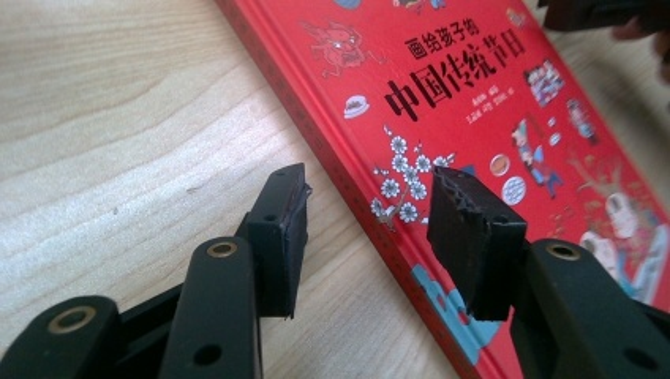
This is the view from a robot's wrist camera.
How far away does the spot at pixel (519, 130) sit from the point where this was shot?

about 6.2 inches

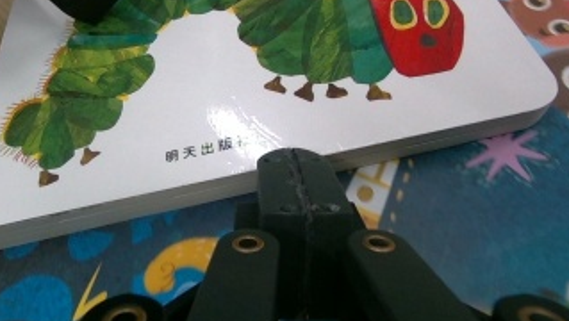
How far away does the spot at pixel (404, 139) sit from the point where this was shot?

about 3.7 inches

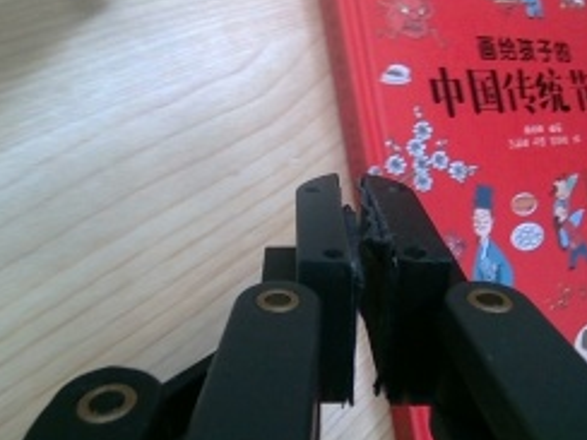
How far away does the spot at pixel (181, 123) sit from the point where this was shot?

about 5.9 inches

